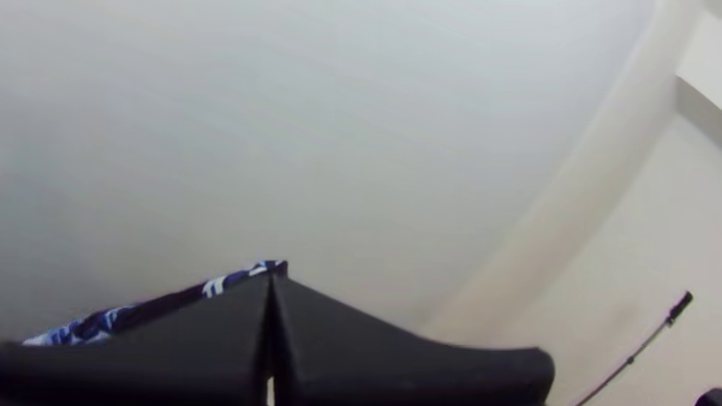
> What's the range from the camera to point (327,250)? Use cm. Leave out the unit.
73.9
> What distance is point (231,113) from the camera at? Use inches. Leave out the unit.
18.7
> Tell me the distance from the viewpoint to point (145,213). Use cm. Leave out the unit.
49.6
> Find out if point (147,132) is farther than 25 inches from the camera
Nope
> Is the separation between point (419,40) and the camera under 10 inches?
Nope
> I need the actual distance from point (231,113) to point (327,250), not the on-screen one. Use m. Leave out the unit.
0.341
